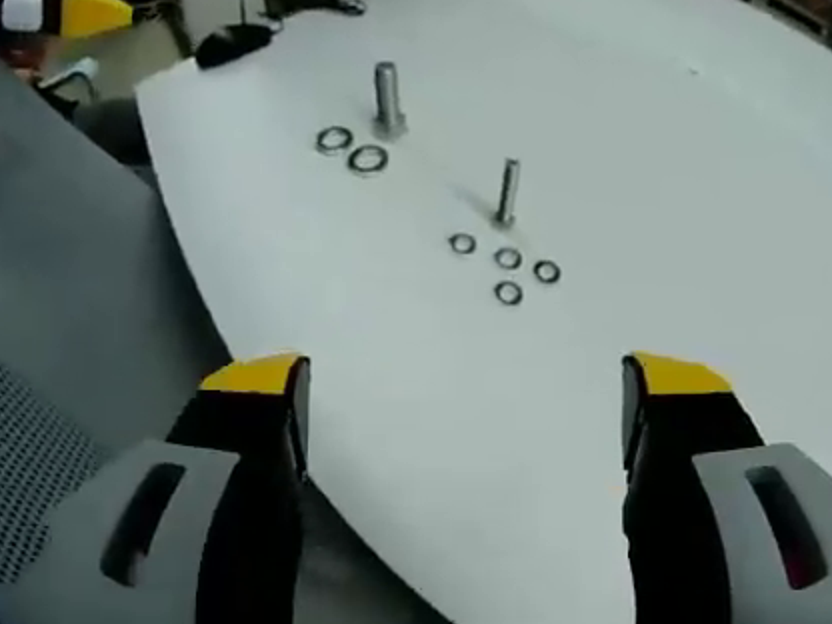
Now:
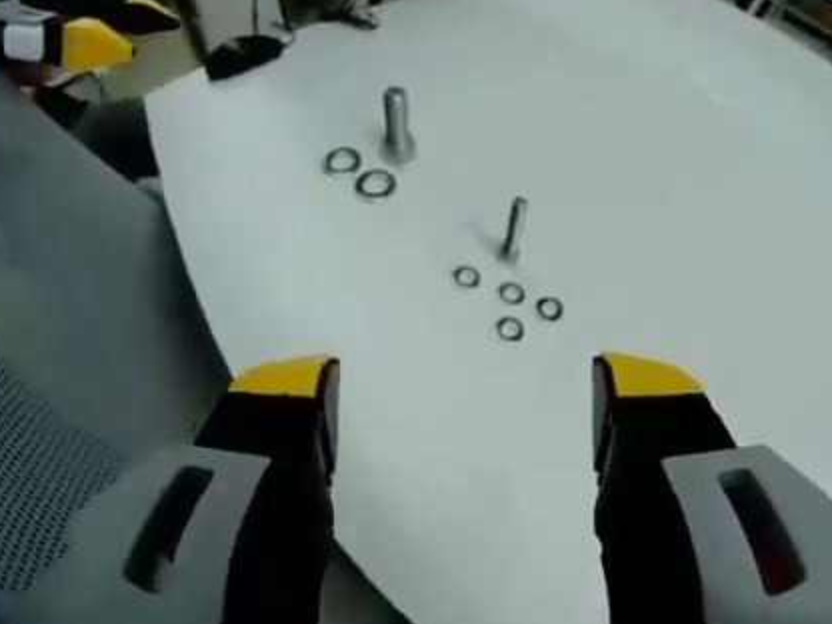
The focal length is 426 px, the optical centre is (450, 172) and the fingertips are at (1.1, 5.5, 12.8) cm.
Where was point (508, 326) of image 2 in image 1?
[506, 290]
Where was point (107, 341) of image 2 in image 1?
[103, 326]
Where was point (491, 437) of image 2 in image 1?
[491, 404]
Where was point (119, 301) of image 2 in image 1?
[115, 286]
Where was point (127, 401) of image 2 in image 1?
[124, 389]
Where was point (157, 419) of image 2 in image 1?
[153, 409]
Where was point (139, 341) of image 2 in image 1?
[135, 331]
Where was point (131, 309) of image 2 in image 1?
[127, 294]
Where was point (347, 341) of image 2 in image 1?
[337, 318]
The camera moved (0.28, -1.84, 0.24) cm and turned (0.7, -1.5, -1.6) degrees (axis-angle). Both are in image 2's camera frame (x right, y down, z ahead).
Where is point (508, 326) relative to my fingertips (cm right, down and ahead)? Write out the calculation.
Same point in image 1: (506, 290)
Lens distortion: too large to triangulate
Depth ≈ 26.6 cm
Right of the camera ≈ 3.8 cm
Down from the camera ≈ 10.2 cm
From the fingertips = (right, down, depth) − fingertips = (3.8, 10.2, 26.6) − (1.1, 5.5, 12.8) = (2.7, 4.7, 13.8) cm
Would the fingertips close on that exact spot? no
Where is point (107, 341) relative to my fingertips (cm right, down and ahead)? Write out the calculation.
Same point in image 1: (103, 326)
Lens distortion: too large to triangulate
Depth ≈ 18.6 cm
Right of the camera ≈ -21.7 cm
Down from the camera ≈ 10.7 cm
From the fingertips = (right, down, depth) − fingertips = (-21.7, 10.7, 18.6) − (1.1, 5.5, 12.8) = (-22.8, 5.2, 5.8) cm
Would the fingertips close on that exact spot? no
